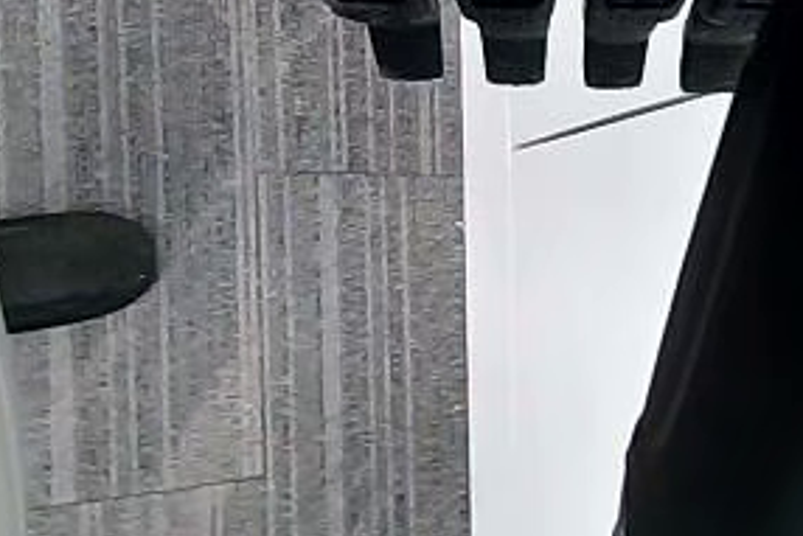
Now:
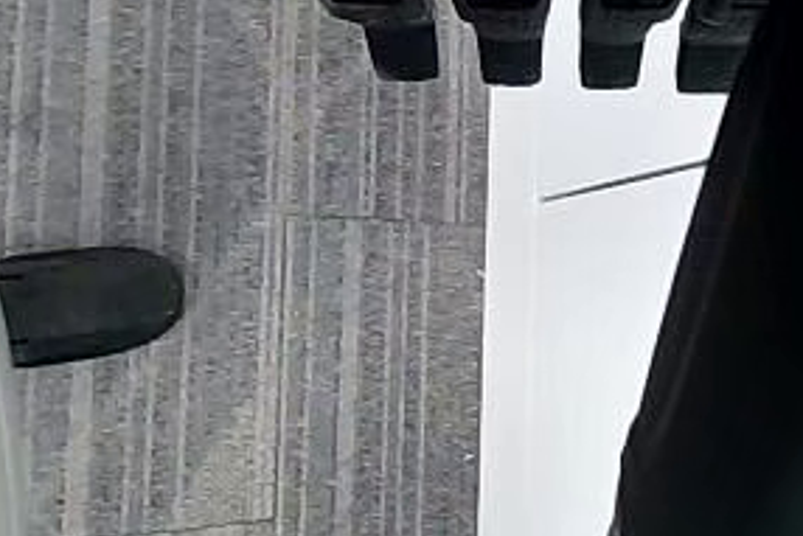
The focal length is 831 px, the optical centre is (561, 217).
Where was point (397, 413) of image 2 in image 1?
[382, 368]
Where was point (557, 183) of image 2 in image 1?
[532, 130]
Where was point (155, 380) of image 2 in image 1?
[135, 343]
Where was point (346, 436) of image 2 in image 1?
[333, 392]
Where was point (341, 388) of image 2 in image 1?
[324, 345]
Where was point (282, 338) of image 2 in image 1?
[261, 297]
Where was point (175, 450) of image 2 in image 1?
[160, 412]
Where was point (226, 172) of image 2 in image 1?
[191, 130]
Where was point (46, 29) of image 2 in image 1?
out of view
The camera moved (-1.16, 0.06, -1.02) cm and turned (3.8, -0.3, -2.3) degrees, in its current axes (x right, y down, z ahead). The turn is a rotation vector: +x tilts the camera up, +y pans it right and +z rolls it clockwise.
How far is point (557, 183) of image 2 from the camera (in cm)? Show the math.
Match in image 1: (532, 130)
Lens distortion: small
With the camera's turn undone = (532, 130) rotated by (-3.8, 0.3, 2.3) degrees = (539, 184)
Shift in x = 539 - 557 = -18 px
Pixels from centre = 539 - 561 = -22 px
Depth = (focal length * move right - pixels from centre * move ahead) / shift = (831 * (-1.16) - (-22) * (-1.02)) / (-18) = (-963.96 - 22.44) / (-18) = -986.4 / (-18) = 54.8 cm
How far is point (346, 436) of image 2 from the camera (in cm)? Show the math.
Match in image 1: (333, 392)
Lens distortion: small
With the camera's turn undone = (333, 392) rotated by (-3.8, 0.3, 2.3) degrees = (326, 441)
Shift in x = 326 - 346 = -20 px
Pixels from centre = 326 - 561 = -235 px
Depth = (focal length * move right - pixels from centre * move ahead) / shift = (831 * (-1.16) - (-235) * (-1.02)) / (-20) = (-963.96 - 239.7) / (-20) = -1203.66 / (-20) = 60.2 cm
